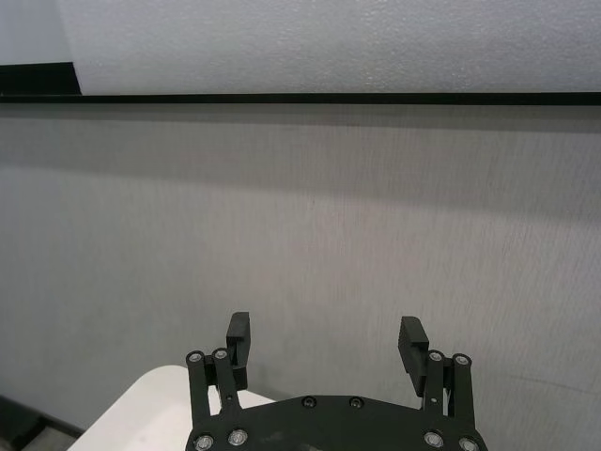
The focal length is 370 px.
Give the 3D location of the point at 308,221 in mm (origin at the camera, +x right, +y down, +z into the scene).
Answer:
(11, -9, 518)

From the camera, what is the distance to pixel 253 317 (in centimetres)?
64.3

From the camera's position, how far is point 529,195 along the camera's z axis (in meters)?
0.388

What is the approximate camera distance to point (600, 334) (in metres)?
0.412

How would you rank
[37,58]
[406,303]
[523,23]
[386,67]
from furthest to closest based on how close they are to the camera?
[37,58] > [406,303] > [386,67] > [523,23]

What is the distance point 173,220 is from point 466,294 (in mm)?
469

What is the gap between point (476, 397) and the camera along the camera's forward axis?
51.3 centimetres

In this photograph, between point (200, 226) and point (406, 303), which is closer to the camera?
point (406, 303)

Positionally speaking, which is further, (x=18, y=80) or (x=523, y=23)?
(x=18, y=80)

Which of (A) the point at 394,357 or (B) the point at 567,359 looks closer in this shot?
(B) the point at 567,359

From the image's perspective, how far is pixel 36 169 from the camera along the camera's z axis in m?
0.752

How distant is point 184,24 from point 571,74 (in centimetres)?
42.0

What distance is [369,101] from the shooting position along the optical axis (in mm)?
394

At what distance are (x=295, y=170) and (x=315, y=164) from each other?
0.030 meters

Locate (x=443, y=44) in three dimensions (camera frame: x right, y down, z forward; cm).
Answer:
(13.6, -17.3, 34.8)

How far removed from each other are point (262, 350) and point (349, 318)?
0.202 m

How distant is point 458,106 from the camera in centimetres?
38.2

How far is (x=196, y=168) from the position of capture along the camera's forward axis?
0.566 m

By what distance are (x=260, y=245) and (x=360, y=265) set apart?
15.8 cm

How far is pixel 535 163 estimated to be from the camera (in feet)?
1.223

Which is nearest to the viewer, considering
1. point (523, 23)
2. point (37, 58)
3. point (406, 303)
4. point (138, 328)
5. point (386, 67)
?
point (523, 23)

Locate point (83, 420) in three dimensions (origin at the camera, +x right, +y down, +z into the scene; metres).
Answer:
(-0.692, 0.613, 1.166)

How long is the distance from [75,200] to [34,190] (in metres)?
0.135
